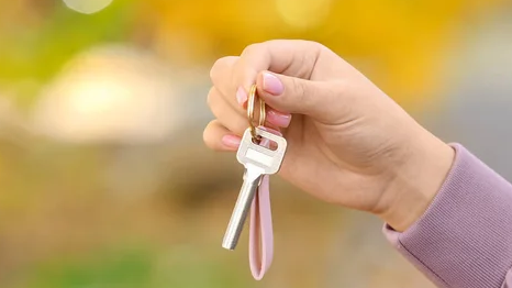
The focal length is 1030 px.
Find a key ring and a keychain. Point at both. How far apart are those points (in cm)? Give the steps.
Key ring: at (253, 112), depth ≈ 48.5 cm
Keychain: at (256, 188), depth ≈ 48.4 cm
Difference across the image ≈ 3.6 cm
Depth difference = 48.5 − 48.4 = 0.1 cm
Distance = √(difference across the image² + depth difference²) = √(3.6² + 0.1²) = 3.6 cm
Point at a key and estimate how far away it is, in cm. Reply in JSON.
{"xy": [253, 177], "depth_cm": 48.0}
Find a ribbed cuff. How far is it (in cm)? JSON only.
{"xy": [469, 232], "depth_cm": 54.4}
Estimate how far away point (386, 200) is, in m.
0.56
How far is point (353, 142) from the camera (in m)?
0.54
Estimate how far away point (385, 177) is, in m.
0.56
